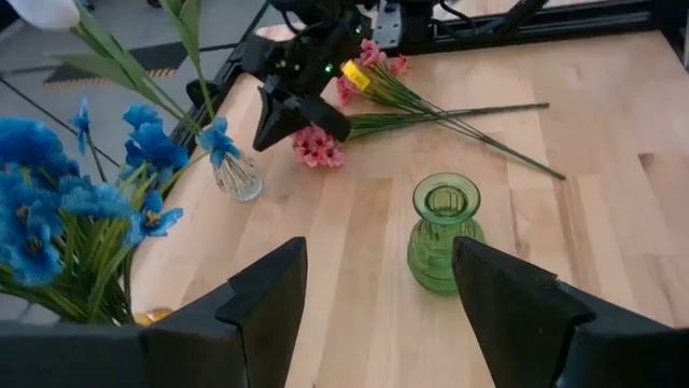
Query: For this image, is the camera closer to the spot at pixel column 515, row 205 or not, when compared with the spot at pixel column 158, row 147? Answer yes or no.
Result: no
Query: For this image, is the camera closer to the spot at pixel column 594, row 18 or not, when compared with the spot at pixel column 565, row 106? Answer yes or no.
Result: no
Query: For this image, is the camera closer to the spot at pixel column 0, row 185 or not, when compared with the spot at pixel column 25, row 50? Answer yes or no.
Result: yes
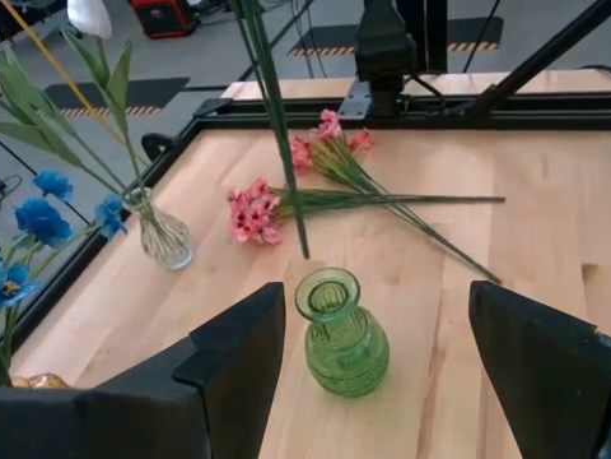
Query: For this image, is the camera closer to the spot at pixel column 405, row 314 or not, when compared with the spot at pixel column 261, row 156? Answer yes or no.
Result: yes
Query: For this image, is the camera closer to the spot at pixel column 419, row 149 or not, when compared with the spot at pixel column 201, row 42? Answer yes or no.
Result: yes
Query: For this image, is the camera closer to the spot at pixel column 233, row 45 or not, when compared with the spot at pixel column 530, row 329? Answer yes or no.
Result: no
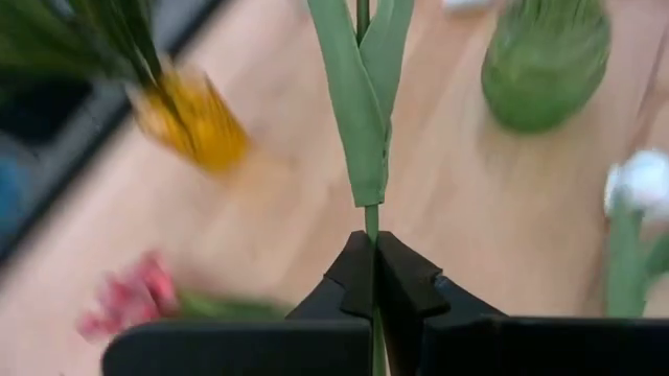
Query: For this image, is the camera closer to the spot at pixel column 553, row 156 or not, when compared with the spot at pixel column 62, row 38? Answer yes or no.
Result: no
Query: For this image, is the camera closer to the spot at pixel column 443, row 287 or not, when compared with the spot at pixel column 277, row 174? Answer yes or no.
Result: yes
Query: For this image, is the camera closer to the spot at pixel column 632, row 154 or not, when compared with the spot at pixel column 192, row 279? Answer yes or no.
Result: yes
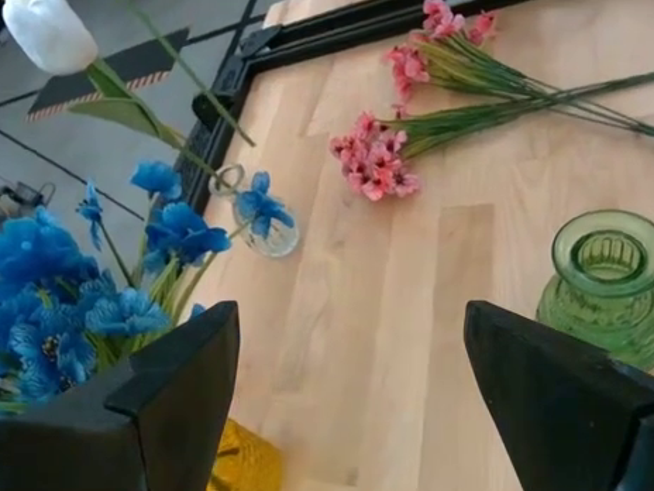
Query: For this image, is the camera closer to the spot at pixel column 288, row 399 or not, when compared with the spot at pixel column 629, row 225? Answer yes or no.
Result: no
Query: For this image, is the camera closer to the spot at pixel column 503, row 261 or not, when compared with the spot at pixel column 461, row 447? Answer yes or no.
Result: no
Query: For this image, is the camera closer to the spot at pixel column 164, row 28 or not, when compared with the spot at pixel column 243, row 306? Answer yes or no.
Result: no
